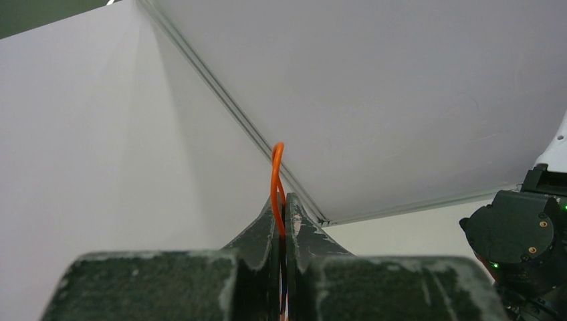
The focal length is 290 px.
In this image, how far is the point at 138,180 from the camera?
65.4 centimetres

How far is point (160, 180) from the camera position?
27.29 inches

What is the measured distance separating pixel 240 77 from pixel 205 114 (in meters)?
0.151

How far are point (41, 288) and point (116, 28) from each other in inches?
23.42

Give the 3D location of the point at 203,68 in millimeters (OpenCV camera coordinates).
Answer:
(-260, -285, 884)

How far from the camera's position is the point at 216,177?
82.5 centimetres

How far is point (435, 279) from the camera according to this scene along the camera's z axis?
0.103 ft

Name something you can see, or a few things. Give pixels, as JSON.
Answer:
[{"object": "wire", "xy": [275, 170]}]

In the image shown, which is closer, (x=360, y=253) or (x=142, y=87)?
(x=142, y=87)

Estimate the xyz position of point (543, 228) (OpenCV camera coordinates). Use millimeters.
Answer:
(183, 48, 205)

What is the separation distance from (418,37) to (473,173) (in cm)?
42.4

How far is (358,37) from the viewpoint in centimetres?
69.2

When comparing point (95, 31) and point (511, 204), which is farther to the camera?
point (95, 31)

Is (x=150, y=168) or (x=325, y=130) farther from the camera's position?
(x=325, y=130)

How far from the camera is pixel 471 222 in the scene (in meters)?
0.241

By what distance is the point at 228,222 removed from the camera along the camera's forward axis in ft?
2.670

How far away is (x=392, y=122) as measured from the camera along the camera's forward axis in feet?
2.620

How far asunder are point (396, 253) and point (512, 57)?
0.546 metres
